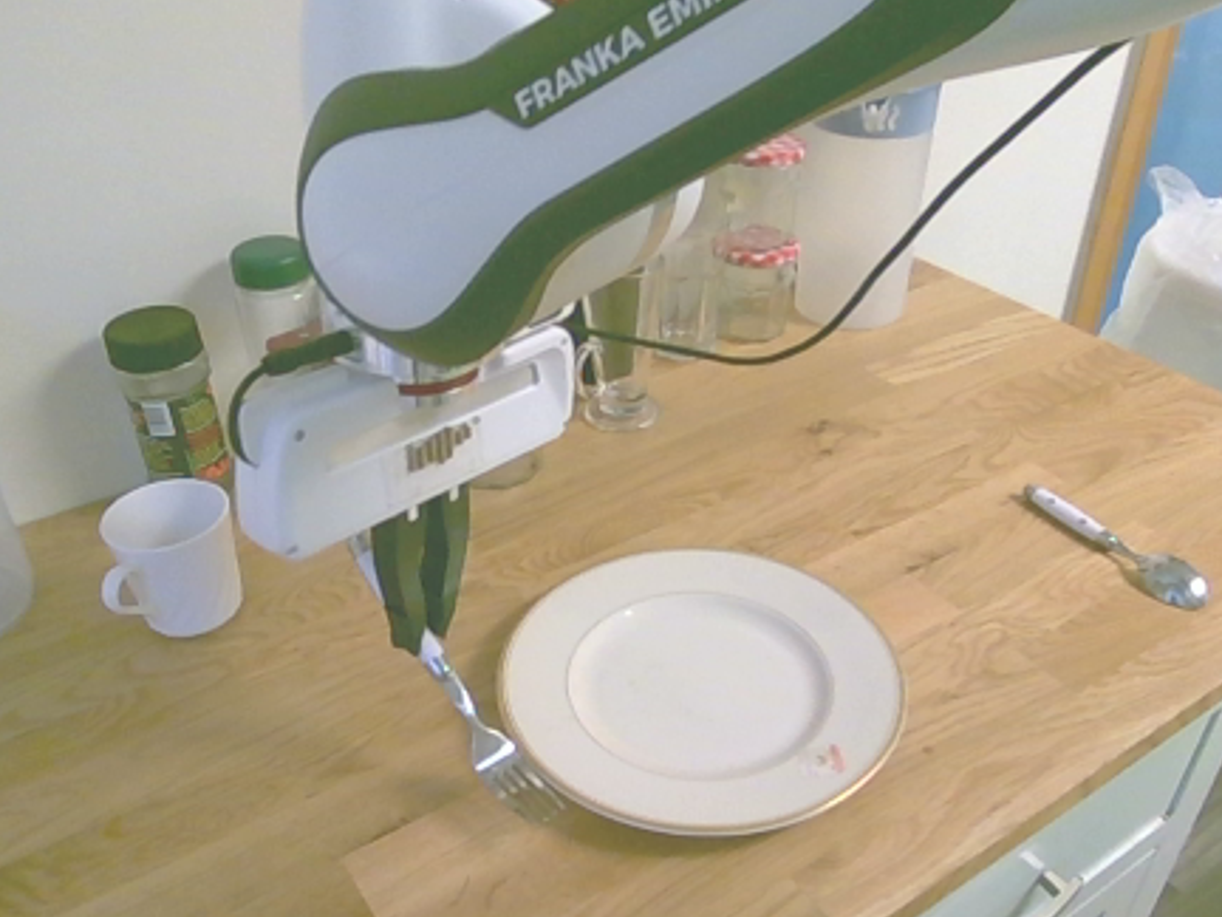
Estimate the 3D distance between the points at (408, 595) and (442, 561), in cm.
2.6
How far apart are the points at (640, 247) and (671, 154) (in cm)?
11.6
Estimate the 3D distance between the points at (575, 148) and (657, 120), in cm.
2.7
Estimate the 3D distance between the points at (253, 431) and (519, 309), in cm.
17.6
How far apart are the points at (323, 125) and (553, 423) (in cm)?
27.2
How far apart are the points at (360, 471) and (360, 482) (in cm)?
0.6
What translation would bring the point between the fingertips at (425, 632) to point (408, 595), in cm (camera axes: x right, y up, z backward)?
-0.3, 2.3, 3.6
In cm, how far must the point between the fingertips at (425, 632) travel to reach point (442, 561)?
5.2
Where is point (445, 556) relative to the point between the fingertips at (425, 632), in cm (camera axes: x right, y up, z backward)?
1.5, 4.4, 2.9
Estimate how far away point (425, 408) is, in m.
0.544
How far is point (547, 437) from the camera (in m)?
0.621
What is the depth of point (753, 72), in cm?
30.1
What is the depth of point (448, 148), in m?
0.341
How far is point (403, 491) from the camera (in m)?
0.550
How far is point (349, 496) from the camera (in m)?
0.525
